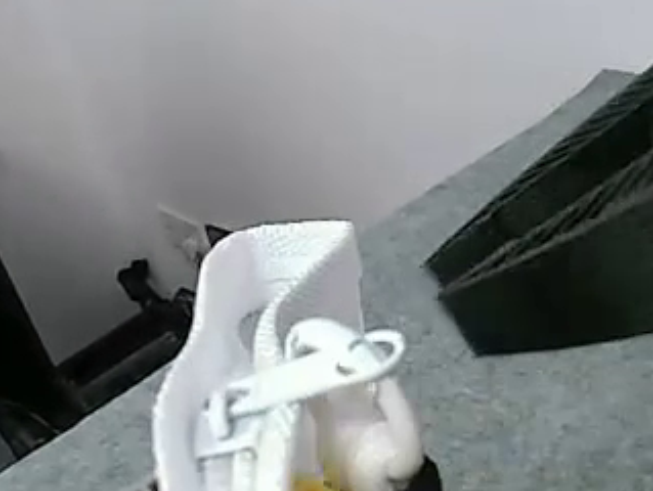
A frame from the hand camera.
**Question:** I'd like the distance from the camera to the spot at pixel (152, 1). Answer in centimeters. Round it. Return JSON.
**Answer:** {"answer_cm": 142}

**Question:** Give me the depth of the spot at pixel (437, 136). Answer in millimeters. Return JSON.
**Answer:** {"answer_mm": 1109}

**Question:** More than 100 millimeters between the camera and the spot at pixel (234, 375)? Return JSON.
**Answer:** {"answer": true}

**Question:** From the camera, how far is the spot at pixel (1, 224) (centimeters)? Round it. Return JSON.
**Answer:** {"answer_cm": 179}

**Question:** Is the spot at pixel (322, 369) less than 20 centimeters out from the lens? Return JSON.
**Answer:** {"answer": true}

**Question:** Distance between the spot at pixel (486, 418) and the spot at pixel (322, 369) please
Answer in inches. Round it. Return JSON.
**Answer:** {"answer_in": 16}

